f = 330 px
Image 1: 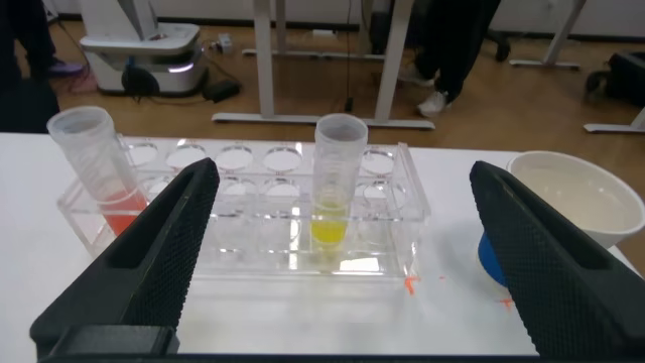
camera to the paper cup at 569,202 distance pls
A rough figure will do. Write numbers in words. Twenty-three centimetres.
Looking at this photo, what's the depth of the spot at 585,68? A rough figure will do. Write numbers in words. Two hundred forty-seven centimetres.
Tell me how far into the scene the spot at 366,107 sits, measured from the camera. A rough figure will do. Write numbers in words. One hundred ninety-one centimetres.
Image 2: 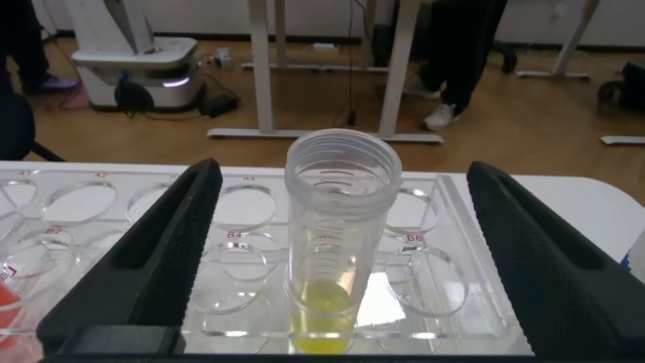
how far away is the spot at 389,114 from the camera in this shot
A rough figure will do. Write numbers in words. One hundred fifty-four centimetres.
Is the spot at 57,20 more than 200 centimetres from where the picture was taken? Yes.
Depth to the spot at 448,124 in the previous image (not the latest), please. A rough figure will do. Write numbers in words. One hundred seventy-nine centimetres.
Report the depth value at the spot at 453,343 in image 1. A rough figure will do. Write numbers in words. Twenty-two centimetres.
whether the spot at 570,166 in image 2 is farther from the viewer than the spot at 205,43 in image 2 No.
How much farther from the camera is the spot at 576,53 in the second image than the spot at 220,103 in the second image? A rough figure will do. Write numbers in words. One hundred three centimetres.
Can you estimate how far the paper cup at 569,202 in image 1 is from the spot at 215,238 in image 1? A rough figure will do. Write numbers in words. Twenty-seven centimetres.
